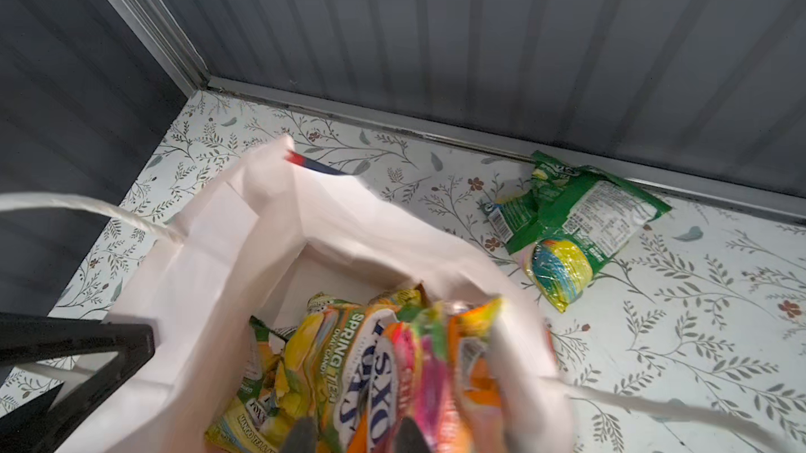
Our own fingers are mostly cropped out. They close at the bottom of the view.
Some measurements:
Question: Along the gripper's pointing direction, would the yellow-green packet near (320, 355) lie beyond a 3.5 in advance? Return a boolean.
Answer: true

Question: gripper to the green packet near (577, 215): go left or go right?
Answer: right

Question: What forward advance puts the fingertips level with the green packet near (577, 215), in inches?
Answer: 10.8

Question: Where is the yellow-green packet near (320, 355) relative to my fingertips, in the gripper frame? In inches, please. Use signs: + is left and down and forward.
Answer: +1.3, +5.3, +6.5

